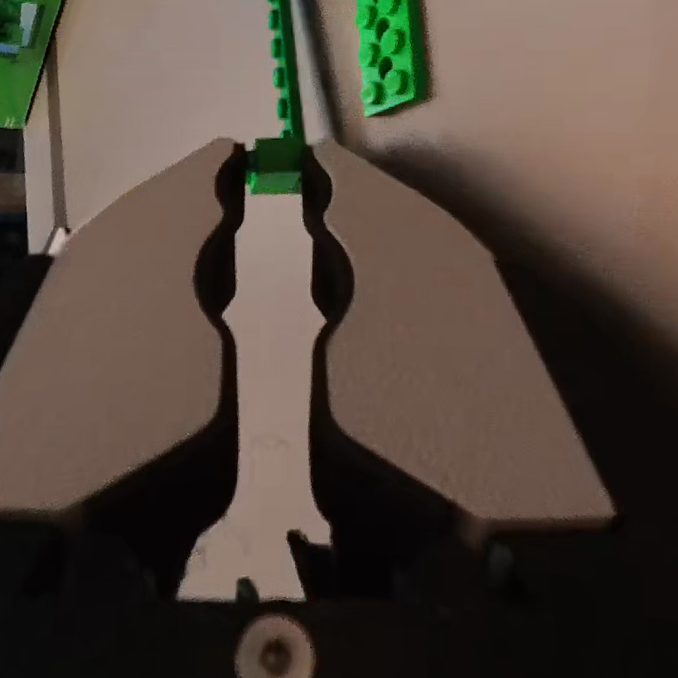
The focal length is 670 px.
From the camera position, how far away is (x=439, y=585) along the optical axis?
65mm

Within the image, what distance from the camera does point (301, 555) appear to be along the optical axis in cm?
17.7

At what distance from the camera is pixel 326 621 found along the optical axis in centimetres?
5.8

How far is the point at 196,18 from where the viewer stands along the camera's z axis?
0.693 feet

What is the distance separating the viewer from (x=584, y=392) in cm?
8.2

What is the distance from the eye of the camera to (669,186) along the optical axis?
88 millimetres
